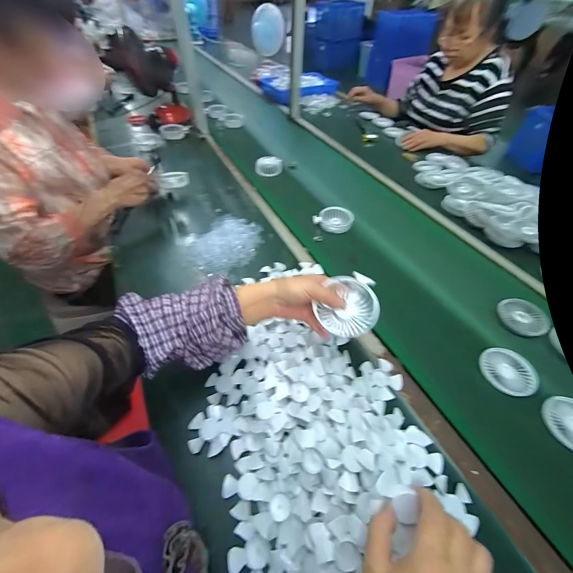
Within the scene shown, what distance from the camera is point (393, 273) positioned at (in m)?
0.691

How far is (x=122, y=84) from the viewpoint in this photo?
1.516 metres

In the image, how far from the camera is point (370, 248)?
74.4cm

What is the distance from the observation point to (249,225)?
74.1 centimetres

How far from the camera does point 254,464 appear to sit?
1.292 feet

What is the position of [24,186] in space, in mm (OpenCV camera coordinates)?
(-539, -206, 554)

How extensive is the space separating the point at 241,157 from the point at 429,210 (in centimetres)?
70.5

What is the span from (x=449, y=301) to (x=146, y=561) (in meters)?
0.646

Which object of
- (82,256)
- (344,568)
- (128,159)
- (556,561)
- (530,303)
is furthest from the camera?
(128,159)

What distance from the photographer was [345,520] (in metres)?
0.338

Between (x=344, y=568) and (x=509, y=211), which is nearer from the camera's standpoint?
(x=344, y=568)

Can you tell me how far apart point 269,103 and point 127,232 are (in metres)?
1.205

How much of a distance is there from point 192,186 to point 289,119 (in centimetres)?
74.1

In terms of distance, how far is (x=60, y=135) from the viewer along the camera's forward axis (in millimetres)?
658

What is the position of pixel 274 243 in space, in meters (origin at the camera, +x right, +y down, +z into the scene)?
(-0.032, -0.115, 0.715)

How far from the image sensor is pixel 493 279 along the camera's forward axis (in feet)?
2.136

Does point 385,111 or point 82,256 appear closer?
point 82,256

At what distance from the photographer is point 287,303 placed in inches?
15.46

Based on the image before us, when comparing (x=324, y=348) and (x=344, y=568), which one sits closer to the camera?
(x=344, y=568)

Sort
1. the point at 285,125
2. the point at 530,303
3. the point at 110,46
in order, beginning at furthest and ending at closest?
1. the point at 110,46
2. the point at 285,125
3. the point at 530,303

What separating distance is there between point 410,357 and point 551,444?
9.23 inches

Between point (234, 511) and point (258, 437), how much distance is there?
0.308 feet

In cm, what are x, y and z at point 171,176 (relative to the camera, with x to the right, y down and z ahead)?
(-36.5, -35.0, 85.9)
